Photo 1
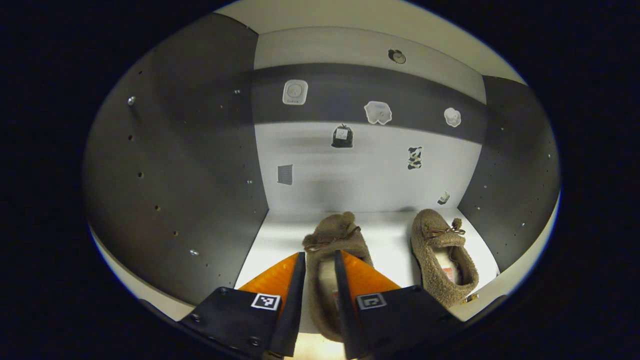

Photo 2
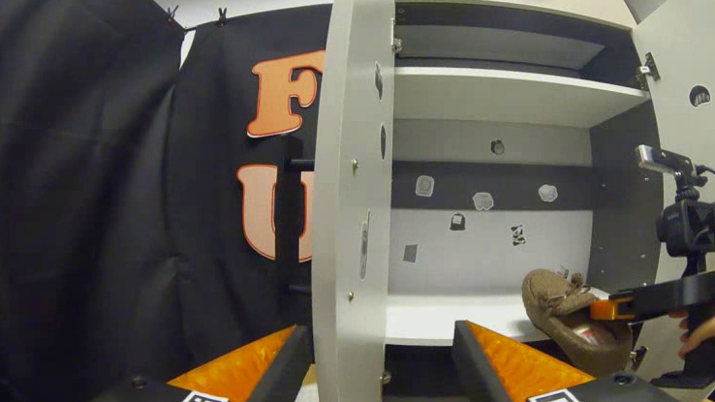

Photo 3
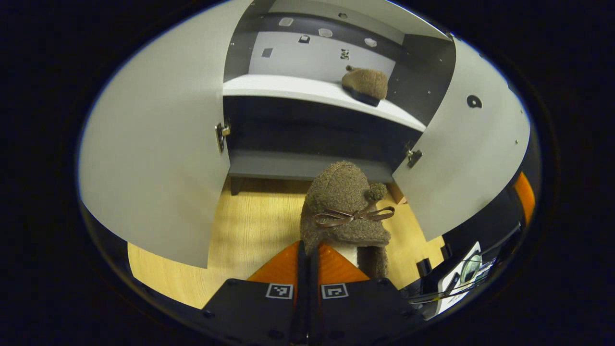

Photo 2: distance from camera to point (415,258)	66.9 centimeters
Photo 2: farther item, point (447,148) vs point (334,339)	point (447,148)
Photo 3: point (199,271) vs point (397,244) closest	point (199,271)
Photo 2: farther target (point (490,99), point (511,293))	point (511,293)
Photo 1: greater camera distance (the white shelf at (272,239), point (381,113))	the white shelf at (272,239)
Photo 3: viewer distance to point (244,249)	40.5 centimeters
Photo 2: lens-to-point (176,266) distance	93.8 centimeters
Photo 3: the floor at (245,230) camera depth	44.9 centimeters
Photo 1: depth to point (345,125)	24.9 centimeters
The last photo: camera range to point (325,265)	8.5 centimeters
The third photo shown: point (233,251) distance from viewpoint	39.1 centimeters
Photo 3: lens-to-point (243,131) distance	59.1 centimeters
